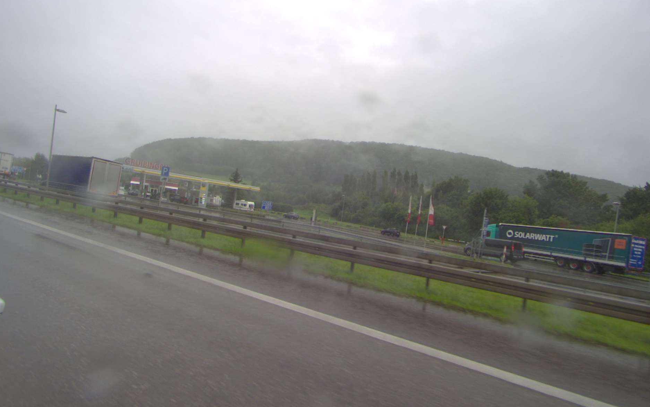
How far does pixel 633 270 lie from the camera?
3158cm

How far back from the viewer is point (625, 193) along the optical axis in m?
73.7

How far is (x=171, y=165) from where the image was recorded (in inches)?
850

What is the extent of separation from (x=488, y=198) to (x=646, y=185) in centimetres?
3111

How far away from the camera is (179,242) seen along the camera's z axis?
11.7 m

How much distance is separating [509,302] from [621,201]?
292 ft

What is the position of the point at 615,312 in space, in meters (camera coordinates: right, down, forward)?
(5.07, 1.83, 5.91)

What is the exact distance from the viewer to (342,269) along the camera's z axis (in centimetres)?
1068

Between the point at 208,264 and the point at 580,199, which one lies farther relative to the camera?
the point at 580,199

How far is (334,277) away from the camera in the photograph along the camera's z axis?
27.7 feet

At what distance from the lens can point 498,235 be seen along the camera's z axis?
144 feet

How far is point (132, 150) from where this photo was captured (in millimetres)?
20362

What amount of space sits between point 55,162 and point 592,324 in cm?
4208

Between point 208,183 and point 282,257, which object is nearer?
point 282,257

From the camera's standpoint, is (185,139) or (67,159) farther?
(67,159)

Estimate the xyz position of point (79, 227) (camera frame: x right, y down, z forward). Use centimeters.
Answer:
(-2128, 200, 2963)

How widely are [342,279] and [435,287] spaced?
117 inches

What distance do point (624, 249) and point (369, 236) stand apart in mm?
24374

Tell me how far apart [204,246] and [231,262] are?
2.55 m

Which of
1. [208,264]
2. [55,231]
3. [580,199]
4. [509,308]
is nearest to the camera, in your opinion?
[509,308]

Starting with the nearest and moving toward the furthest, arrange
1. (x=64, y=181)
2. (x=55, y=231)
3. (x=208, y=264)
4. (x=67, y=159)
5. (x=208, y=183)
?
(x=208, y=264)
(x=55, y=231)
(x=67, y=159)
(x=64, y=181)
(x=208, y=183)

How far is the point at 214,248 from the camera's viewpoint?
35.0 ft

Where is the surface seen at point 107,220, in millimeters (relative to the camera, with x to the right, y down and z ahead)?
(-9073, 680, 14300)
